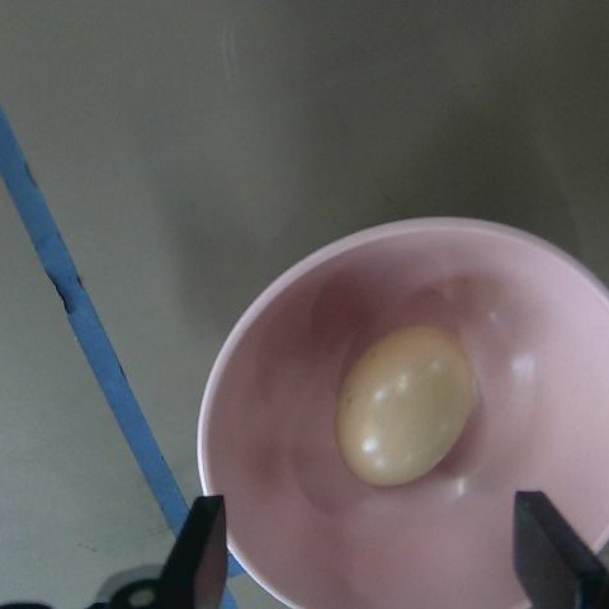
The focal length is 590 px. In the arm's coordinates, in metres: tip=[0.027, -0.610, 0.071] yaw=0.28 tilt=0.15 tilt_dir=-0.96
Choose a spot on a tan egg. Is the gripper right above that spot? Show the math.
Tan egg: pixel (409, 392)
Going straight down, the gripper lands at: (350, 443)
Offset right in the picture ~ 0.020 m
Offset up in the picture ~ 0.019 m
Picture right, in the arm's axes = (cos(yaw), sin(yaw)) = (cos(0.28), sin(0.28)) = (0.961, 0.276)
Picture up, in the arm's axes = (-sin(yaw), cos(yaw)) = (-0.276, 0.961)
Move = offset right * picture right + offset up * picture up = 0.020 * (0.961, 0.276) + 0.019 * (-0.276, 0.961) = (0.014, 0.024) m
Goal = tip + move = (0.027, -0.610) + (0.014, 0.024) = (0.041, -0.586) m
Length of the move = sqrt(0.014**2 + 0.024**2) = 0.028 m
Lined up (within 0.02 m)? 0.028 >= 0.02, so no
